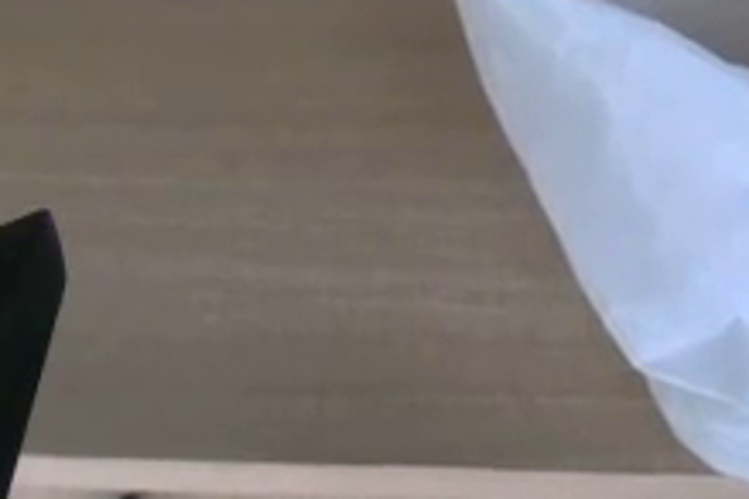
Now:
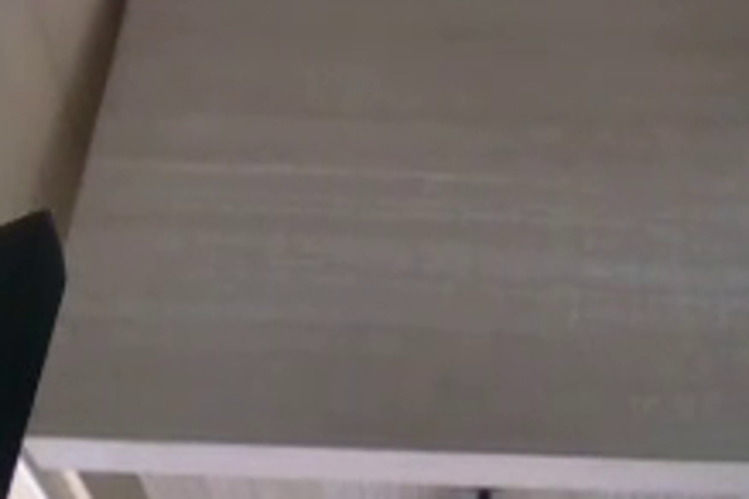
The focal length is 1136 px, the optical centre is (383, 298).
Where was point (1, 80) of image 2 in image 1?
out of view
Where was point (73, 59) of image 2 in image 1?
out of view
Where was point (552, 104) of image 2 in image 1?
[233, 105]
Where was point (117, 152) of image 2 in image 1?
out of view
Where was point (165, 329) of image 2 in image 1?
out of view
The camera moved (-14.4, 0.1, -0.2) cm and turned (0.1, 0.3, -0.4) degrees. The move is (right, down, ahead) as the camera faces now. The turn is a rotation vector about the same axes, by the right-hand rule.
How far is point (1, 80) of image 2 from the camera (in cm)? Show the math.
In image 1: out of view, so can't triangulate
Depth by eye ≈ 44.8 cm
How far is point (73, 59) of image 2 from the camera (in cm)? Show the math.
In image 1: out of view, so can't triangulate
Depth by eye ≈ 52.1 cm
